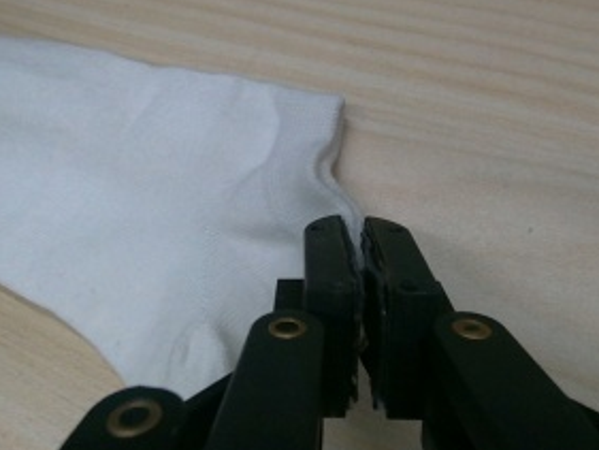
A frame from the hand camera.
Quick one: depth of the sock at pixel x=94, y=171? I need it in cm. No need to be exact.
12 cm
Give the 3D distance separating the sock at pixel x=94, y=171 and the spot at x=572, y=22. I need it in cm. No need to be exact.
14 cm
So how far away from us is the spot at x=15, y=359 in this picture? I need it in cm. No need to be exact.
12 cm
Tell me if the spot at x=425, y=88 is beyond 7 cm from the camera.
yes
